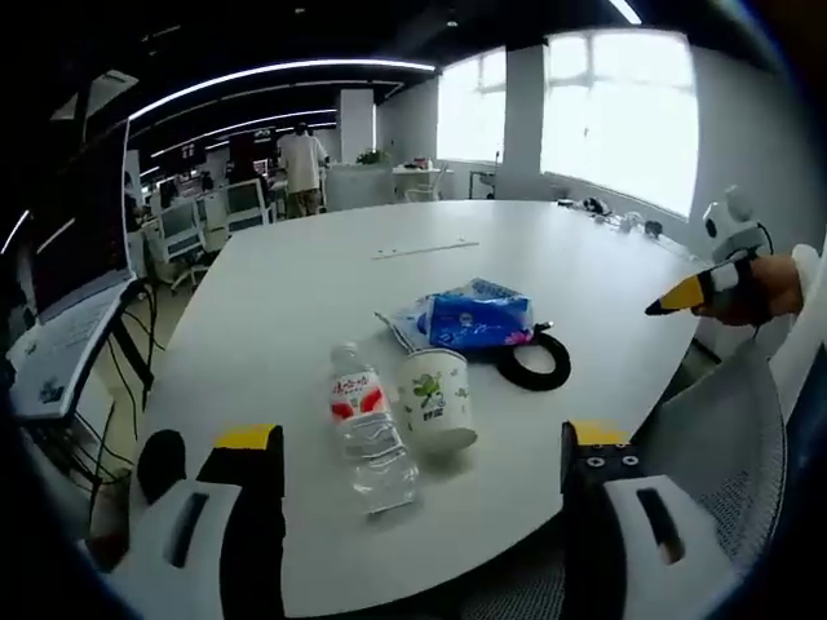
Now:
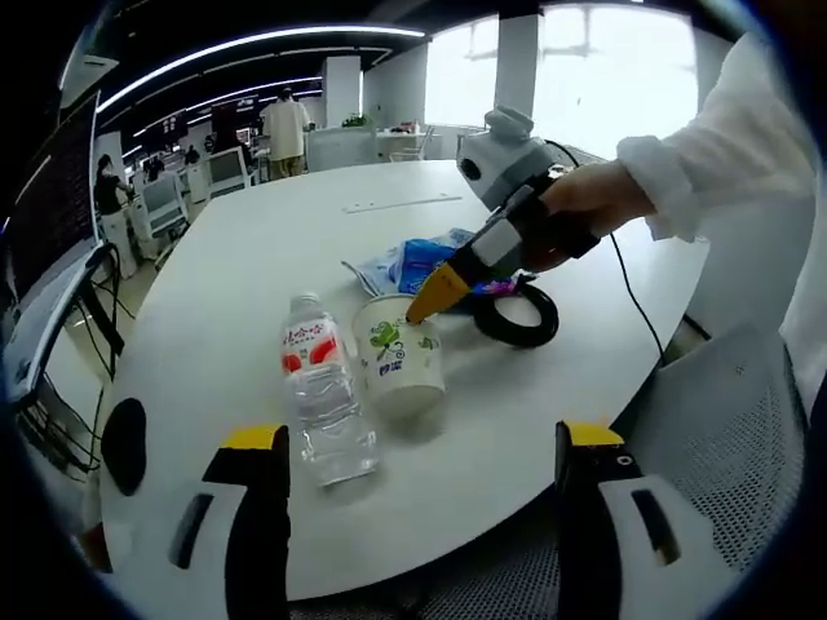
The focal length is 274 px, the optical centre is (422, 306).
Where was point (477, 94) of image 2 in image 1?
[487, 129]
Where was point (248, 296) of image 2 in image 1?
[283, 339]
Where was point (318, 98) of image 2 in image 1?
[332, 131]
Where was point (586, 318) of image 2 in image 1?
[594, 363]
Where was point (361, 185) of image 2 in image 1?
[382, 228]
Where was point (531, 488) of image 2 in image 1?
[547, 512]
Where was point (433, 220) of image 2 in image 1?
[454, 267]
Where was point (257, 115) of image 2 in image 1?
[274, 147]
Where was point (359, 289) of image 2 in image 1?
[392, 340]
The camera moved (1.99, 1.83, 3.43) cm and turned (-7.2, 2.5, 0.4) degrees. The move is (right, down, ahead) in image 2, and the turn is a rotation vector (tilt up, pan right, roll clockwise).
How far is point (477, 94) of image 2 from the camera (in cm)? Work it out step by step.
In image 1: (487, 129)
Lens distortion: too large to triangulate
Depth ≈ 282.9 cm
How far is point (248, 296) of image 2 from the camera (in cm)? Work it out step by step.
In image 1: (283, 339)
Lens distortion: too large to triangulate
Depth ≈ 31.4 cm
